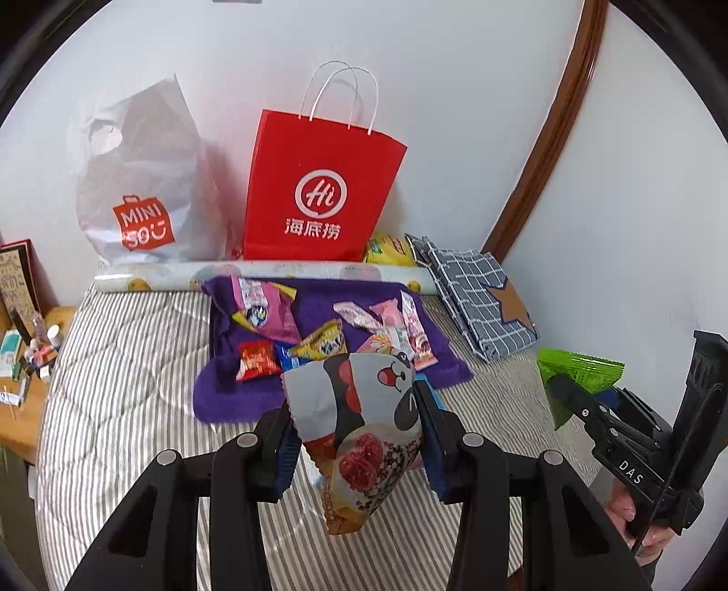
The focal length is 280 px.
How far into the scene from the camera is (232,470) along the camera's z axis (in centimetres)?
6.0

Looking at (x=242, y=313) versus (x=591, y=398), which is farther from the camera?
(x=242, y=313)

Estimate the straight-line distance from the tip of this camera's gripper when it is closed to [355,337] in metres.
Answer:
0.286

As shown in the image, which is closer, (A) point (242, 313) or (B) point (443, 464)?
(B) point (443, 464)

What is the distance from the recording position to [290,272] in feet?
1.417

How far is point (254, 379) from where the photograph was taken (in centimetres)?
29.6

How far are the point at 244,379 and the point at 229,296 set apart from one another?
13.8 centimetres

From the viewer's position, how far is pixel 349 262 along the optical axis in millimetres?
500

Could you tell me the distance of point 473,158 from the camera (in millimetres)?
559

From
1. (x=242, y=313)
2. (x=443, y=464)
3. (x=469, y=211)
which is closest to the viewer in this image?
(x=443, y=464)

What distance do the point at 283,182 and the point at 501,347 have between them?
0.481m

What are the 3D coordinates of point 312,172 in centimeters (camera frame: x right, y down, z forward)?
(-7.2, -22.1, 38.5)

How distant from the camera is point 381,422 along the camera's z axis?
8.2 cm

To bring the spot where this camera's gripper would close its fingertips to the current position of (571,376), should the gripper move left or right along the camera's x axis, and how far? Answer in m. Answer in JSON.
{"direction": "right", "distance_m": 0.154}

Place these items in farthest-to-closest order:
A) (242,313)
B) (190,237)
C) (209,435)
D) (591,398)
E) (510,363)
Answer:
(510,363) → (190,237) → (242,313) → (209,435) → (591,398)

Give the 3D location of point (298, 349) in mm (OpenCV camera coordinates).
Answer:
(-72, 40, 325)

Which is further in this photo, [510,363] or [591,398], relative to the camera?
[510,363]

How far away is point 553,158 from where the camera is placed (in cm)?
53.8

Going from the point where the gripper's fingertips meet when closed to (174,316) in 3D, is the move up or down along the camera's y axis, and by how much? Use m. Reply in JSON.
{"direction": "up", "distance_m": 0.035}

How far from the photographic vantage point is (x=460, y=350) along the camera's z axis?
48.2cm

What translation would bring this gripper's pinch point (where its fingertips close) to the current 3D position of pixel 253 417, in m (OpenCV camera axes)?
(-0.111, 0.071, 0.136)

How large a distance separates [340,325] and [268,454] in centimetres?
25.6

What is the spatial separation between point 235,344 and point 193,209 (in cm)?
20.4

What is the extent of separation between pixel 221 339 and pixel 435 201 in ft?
1.850

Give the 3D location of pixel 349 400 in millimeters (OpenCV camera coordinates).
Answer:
(-3, 26, 84)

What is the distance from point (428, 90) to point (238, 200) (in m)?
0.439

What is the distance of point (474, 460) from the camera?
6.4 cm
